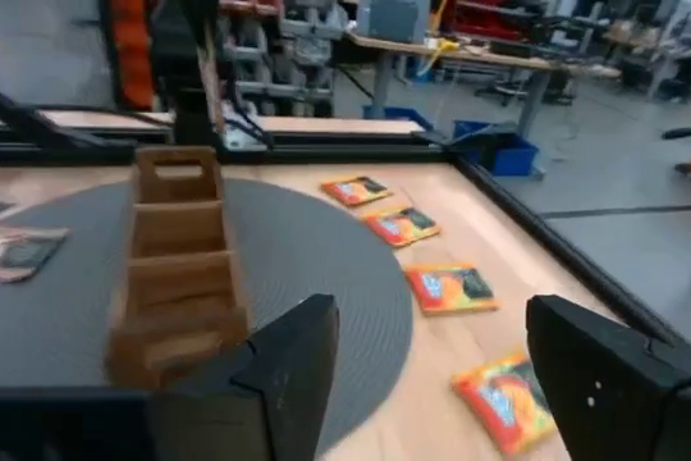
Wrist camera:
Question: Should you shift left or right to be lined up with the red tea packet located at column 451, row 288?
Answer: I'd say right.

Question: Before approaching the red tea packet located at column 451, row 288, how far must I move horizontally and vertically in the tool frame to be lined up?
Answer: The gripper should go 0.044 meters to the right and 0.130 meters down.

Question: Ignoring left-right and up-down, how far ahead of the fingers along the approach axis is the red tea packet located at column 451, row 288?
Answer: Roughly 0.246 meters ahead of the tips.

